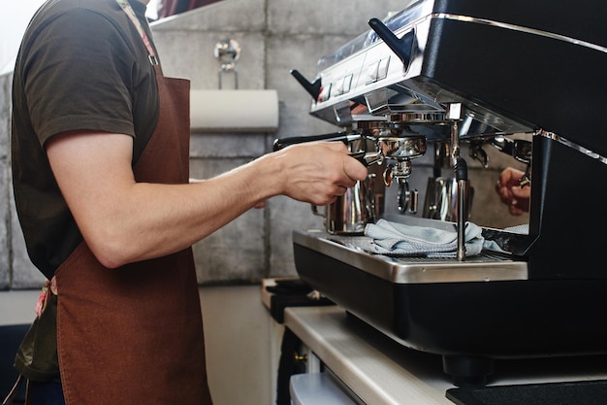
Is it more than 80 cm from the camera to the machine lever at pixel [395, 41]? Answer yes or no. Yes
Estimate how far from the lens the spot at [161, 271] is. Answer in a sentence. I'd say 212 cm.
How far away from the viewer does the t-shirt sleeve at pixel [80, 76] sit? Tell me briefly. Somewhere near 184 cm.
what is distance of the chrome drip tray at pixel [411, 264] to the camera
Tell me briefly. About 185 cm.
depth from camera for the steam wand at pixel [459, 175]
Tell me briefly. Depth: 191 cm.
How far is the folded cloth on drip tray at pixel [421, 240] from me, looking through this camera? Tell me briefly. Somewhere near 200 cm.
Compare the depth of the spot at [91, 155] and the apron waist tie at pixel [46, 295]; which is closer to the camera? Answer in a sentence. The spot at [91, 155] is nearer the lens.
